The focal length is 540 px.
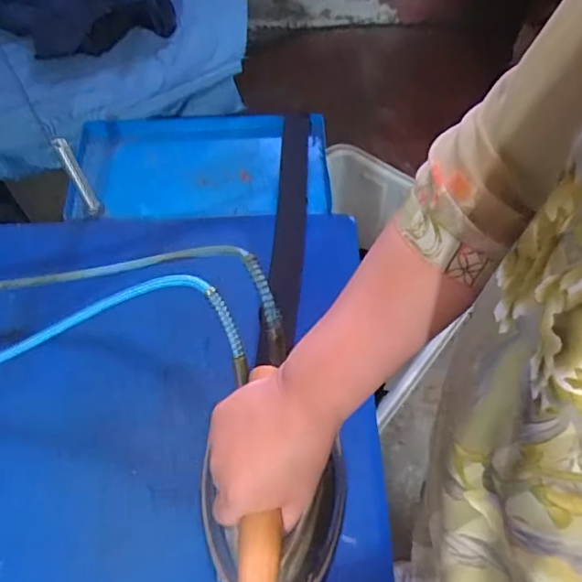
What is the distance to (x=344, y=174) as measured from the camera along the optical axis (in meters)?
1.321

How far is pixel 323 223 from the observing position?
0.686 meters

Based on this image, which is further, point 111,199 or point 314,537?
point 111,199

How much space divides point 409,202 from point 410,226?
2.0 cm

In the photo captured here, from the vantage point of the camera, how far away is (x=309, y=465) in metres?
0.382

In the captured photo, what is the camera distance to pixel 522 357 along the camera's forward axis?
0.212m

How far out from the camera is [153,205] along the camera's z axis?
68.6 cm

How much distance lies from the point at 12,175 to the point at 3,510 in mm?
516

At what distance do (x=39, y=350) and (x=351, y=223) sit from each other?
15.45 inches

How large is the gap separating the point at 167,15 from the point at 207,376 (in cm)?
63.2

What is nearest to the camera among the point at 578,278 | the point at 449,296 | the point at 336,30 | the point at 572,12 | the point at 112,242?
the point at 578,278

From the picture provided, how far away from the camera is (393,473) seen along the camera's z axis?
1.308 meters

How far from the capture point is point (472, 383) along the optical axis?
239 millimetres

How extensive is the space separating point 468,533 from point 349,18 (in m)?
2.348

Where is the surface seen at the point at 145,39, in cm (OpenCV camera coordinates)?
(-23.5, -40.7, 87.7)

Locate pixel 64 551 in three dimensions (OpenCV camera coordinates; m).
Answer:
(-0.205, 0.236, 0.490)

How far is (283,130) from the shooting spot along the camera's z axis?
28.71 inches

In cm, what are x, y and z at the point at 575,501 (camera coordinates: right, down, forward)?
(9.9, 7.3, 18.8)

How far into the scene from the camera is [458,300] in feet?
1.222

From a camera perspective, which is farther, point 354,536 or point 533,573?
point 354,536

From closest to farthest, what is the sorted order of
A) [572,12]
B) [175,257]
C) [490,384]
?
[490,384], [572,12], [175,257]

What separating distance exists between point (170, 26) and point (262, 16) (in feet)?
4.869
